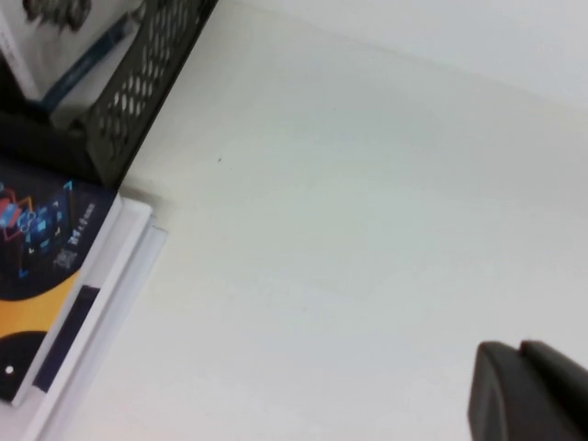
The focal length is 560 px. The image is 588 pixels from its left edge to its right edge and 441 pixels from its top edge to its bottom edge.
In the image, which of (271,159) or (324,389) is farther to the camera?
(271,159)

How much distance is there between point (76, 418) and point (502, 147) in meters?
0.46

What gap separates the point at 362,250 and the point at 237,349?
0.468ft

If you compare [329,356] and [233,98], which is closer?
[329,356]

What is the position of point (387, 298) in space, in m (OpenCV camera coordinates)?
(0.083, 0.057, 0.487)

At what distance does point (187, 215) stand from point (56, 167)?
11.4cm

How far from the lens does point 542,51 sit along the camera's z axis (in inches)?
21.45

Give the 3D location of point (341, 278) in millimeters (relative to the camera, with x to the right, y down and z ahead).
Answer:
(43, 41, 490)

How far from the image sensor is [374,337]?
47.1 cm

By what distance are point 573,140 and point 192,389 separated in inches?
17.62

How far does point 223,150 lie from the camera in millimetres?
535

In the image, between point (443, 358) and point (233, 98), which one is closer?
point (443, 358)

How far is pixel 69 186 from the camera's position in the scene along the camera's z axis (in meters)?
0.46

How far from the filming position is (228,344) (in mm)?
457

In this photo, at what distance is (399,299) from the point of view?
1.597ft

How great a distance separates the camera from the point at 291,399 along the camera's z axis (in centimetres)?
44.3

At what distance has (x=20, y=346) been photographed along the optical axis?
0.41m

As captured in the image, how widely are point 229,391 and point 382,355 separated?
5.09 inches

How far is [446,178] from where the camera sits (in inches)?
21.40

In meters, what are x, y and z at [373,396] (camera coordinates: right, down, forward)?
(0.066, 0.132, 0.450)

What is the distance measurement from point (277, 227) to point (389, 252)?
10.4cm
